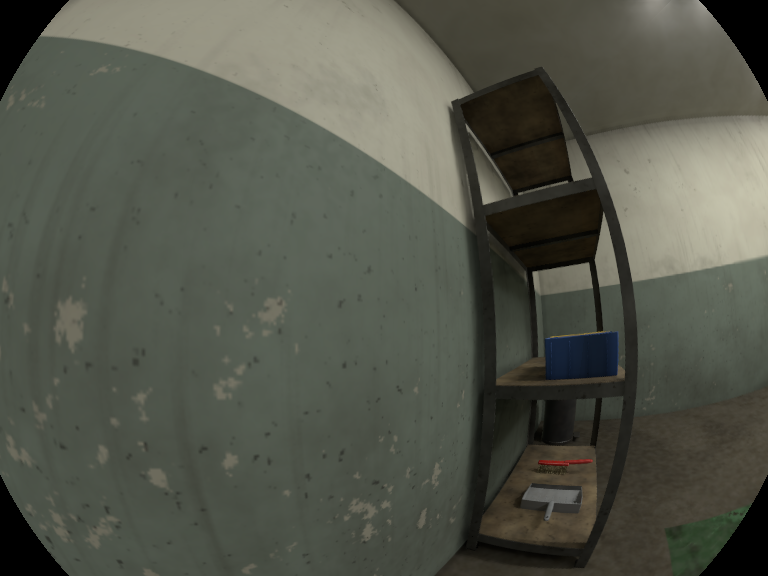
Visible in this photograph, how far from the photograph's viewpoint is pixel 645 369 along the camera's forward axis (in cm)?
124.4

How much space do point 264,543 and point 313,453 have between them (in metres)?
0.16

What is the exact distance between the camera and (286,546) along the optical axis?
0.21 m

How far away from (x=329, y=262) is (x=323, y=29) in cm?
60.9

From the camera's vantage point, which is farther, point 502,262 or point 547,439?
point 547,439

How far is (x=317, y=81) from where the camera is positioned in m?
0.37

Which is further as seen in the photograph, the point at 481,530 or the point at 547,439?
the point at 547,439

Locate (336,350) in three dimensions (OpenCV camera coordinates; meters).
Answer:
(-0.065, 0.086, 0.343)

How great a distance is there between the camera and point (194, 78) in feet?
0.65

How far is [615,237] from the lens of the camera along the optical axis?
18.76 inches

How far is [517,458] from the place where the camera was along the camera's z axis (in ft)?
3.63

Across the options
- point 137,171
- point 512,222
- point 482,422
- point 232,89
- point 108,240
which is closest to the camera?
point 108,240

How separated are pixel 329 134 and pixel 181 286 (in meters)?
0.34

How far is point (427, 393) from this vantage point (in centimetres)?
49.3

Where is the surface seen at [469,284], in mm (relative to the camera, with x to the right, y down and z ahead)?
(248, -10, 719)

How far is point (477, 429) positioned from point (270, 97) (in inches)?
37.21

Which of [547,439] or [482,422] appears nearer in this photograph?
[482,422]

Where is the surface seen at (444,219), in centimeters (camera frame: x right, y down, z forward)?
(16.0, -18.2, 65.4)

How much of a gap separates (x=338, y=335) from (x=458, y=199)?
61.4cm

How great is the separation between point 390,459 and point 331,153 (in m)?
0.54

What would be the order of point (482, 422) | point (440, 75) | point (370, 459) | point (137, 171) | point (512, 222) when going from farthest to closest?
point (440, 75) → point (512, 222) → point (482, 422) → point (370, 459) → point (137, 171)

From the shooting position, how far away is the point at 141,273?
0.17 m

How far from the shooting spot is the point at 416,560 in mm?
389
